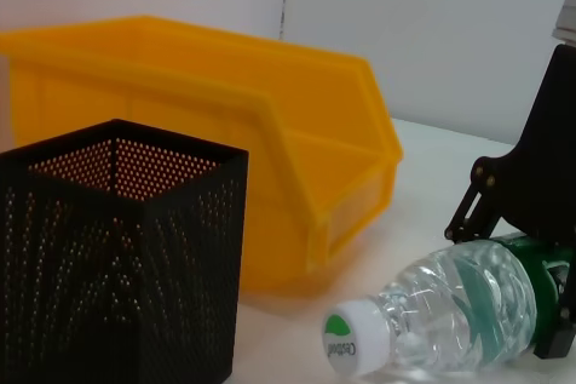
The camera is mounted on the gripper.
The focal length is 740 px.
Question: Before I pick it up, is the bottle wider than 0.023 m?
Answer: yes

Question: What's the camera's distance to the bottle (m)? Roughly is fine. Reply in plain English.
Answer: The depth is 0.35 m.

